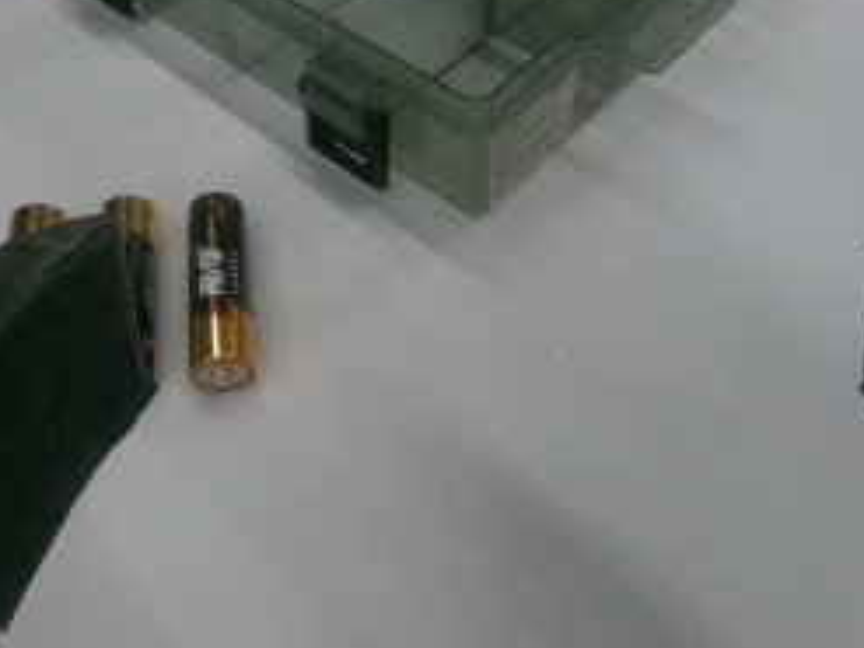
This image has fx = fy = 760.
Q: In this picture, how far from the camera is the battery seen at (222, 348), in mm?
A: 161 mm.
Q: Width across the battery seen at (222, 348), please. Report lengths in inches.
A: 0.5 in.
